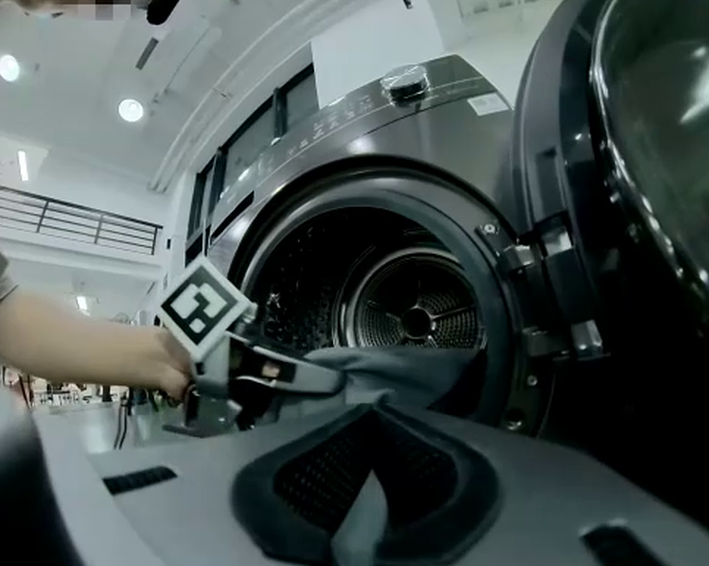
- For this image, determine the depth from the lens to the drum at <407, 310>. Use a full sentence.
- The camera is separated from the drum at <407, 310> by 69.0 centimeters.
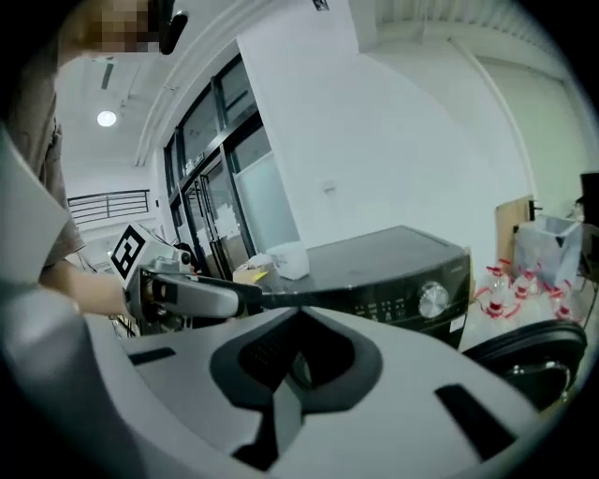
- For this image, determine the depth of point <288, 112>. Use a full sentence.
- The camera is separated from point <288, 112> by 102.2 centimeters.
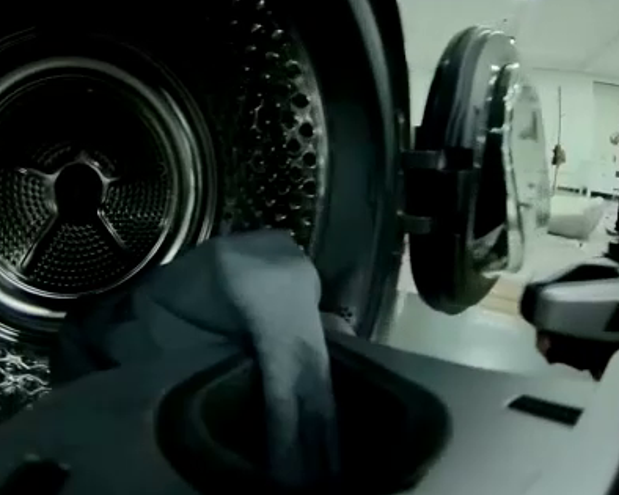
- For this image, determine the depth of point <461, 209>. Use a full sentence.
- The camera is separated from point <461, 209> by 22.9 centimeters.
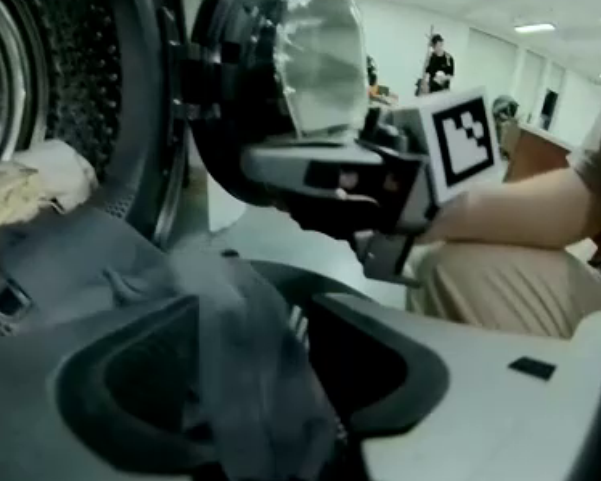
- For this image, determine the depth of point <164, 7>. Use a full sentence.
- The camera is separated from point <164, 7> by 14.7 centimeters.
